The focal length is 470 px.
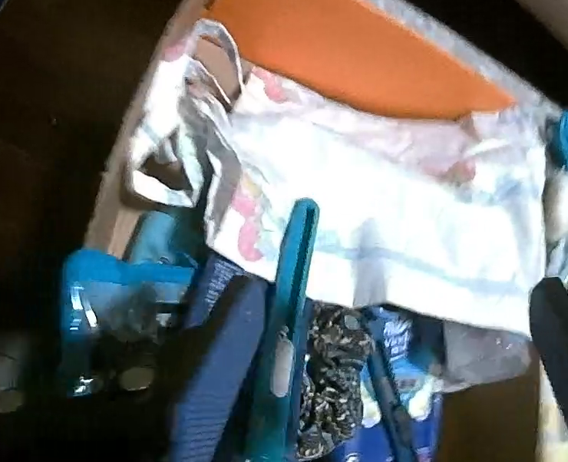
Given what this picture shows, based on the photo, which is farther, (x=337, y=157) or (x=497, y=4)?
(x=497, y=4)

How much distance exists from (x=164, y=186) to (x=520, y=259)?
0.193 meters

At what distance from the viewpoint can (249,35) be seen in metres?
0.296

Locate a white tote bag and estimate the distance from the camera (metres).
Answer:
(391, 197), 0.247 metres

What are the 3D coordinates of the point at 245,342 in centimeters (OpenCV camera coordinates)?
(-1.0, 2.6, 10.7)

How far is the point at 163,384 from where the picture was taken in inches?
3.18

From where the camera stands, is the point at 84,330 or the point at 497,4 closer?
the point at 84,330

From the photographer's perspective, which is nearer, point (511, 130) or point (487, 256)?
point (487, 256)

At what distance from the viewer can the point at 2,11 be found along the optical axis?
611 mm

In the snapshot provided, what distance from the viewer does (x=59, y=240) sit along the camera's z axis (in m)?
0.583

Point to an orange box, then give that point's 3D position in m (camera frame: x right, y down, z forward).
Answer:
(368, 51), at (0.053, -0.117, 0.290)

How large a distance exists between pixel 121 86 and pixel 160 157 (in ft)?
1.751

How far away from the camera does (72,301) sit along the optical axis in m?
0.143

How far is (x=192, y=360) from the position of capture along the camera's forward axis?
8.7cm

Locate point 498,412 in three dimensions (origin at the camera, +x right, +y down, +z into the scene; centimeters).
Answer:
(12.5, 11.7, 25.7)

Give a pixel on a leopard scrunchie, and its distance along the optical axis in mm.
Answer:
(334,381), 209 mm

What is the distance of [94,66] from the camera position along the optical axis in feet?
2.180

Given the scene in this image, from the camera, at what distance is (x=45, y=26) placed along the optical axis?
0.641 meters

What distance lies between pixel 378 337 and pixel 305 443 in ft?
0.236

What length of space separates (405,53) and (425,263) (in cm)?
14.3
